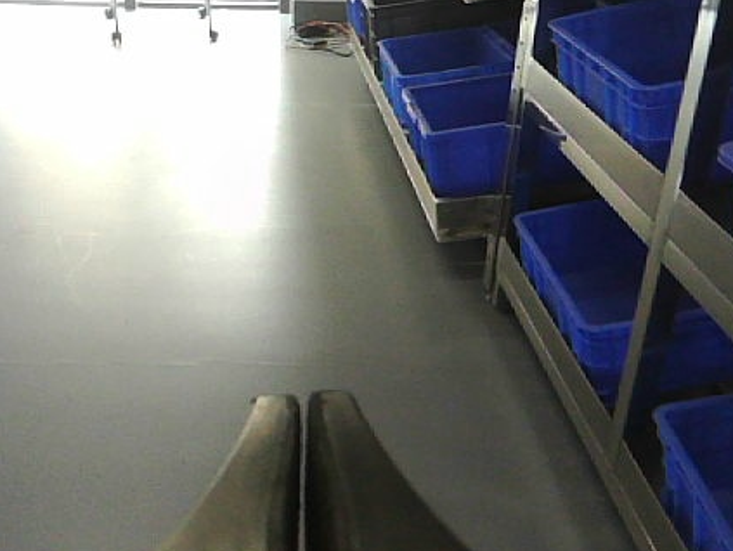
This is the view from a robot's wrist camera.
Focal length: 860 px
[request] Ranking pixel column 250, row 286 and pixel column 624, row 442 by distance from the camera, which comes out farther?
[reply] Looks like pixel column 250, row 286.
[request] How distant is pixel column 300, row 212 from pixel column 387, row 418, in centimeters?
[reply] Roughly 94 centimeters.
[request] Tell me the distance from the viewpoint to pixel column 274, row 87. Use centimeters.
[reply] That's 341 centimeters.
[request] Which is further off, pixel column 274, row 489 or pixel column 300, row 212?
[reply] Pixel column 300, row 212, it's more distant.
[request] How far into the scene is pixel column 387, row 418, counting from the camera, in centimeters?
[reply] I'd estimate 161 centimeters.
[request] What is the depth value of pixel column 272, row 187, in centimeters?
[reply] 255 centimeters.
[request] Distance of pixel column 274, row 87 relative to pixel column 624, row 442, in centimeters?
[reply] ~245 centimeters
